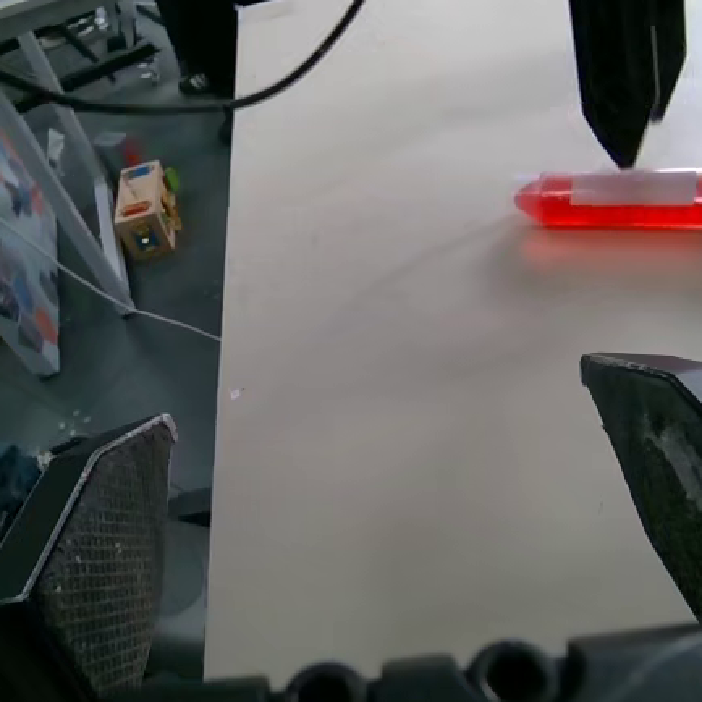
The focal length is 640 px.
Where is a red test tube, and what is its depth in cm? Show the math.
Pixel: (686, 198)
Edge pixels: (640, 170), (640, 228)
Size in pixels = 228 - 170 = 58 px
Real size ≈ 2.7 cm
Depth = focal length · real size / size in pixels = 640 · 2.7 / 58 = 29.8 cm
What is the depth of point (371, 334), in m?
0.32
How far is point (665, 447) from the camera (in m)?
0.08
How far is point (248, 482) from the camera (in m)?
0.27
